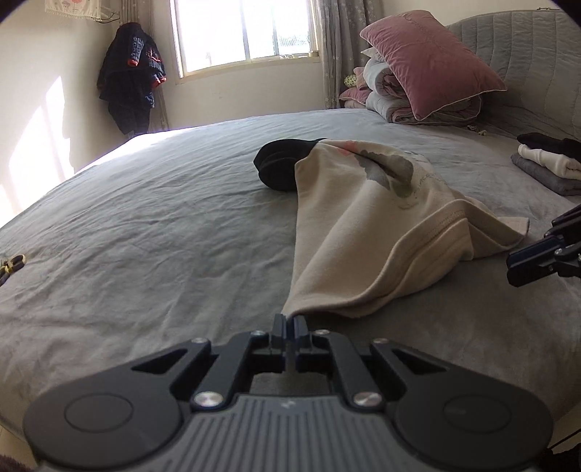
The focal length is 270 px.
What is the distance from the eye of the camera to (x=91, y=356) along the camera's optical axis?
0.172 metres

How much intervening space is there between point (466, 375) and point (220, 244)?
27.5 centimetres

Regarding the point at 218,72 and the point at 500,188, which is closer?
the point at 500,188

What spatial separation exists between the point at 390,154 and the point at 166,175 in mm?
513

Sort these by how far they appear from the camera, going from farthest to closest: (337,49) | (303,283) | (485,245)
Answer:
1. (337,49)
2. (485,245)
3. (303,283)

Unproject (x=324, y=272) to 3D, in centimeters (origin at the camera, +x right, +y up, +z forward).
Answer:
(2.6, -1.2, 19.7)

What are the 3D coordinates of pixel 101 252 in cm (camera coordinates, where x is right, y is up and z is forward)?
(-26.4, 0.6, 31.7)

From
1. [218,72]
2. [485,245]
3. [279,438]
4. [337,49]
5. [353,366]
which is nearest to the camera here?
[279,438]

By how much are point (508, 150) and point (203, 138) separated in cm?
115.0

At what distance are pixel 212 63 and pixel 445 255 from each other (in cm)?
289.5

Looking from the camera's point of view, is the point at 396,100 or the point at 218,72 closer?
the point at 396,100

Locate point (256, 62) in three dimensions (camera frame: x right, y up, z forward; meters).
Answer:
(-0.305, 1.855, 2.113)

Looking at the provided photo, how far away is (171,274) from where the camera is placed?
0.261 meters

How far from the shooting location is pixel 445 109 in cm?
90.4

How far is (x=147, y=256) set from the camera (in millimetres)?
294

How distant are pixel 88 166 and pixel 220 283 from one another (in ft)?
4.595

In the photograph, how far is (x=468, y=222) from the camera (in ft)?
0.668

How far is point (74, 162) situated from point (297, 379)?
2327 millimetres

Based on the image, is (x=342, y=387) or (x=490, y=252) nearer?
(x=342, y=387)

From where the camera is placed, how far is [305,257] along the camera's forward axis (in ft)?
0.786

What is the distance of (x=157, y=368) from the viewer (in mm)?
73

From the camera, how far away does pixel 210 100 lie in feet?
7.490

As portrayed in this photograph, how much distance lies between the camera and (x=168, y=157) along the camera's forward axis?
31.22 inches
